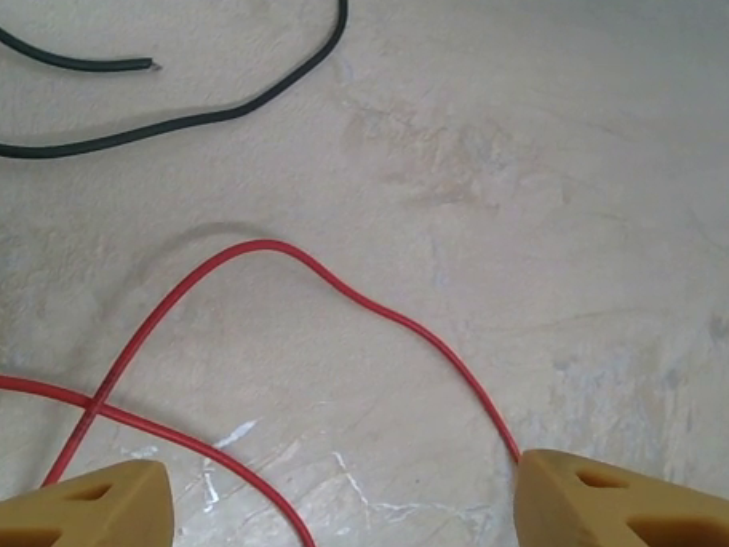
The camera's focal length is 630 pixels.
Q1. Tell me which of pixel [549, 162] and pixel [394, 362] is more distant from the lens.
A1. Pixel [549, 162].

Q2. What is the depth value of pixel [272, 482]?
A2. ~19.9 centimetres.

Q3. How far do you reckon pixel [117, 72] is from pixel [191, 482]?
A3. ~12.3 centimetres.

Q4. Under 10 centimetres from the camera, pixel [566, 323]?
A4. Nope.

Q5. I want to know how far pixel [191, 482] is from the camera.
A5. ~18.4 centimetres.

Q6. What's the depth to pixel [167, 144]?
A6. ~18.6 centimetres.

